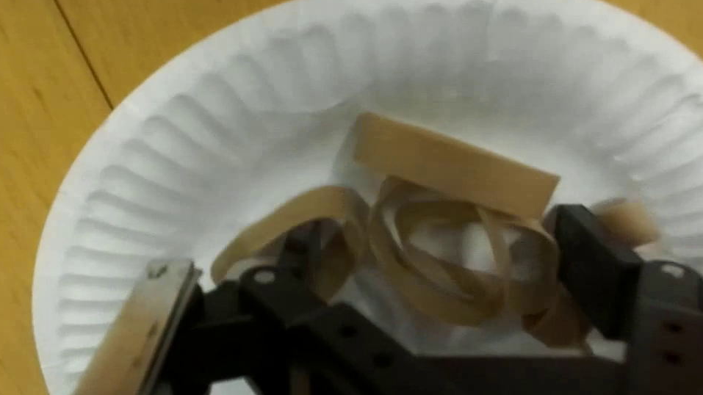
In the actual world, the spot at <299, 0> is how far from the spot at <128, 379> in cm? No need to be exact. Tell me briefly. I'd say 9 cm.
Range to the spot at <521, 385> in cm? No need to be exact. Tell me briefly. I'd estimate 9 cm.
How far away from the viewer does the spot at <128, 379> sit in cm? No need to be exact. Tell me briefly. I'd estimate 9 cm.
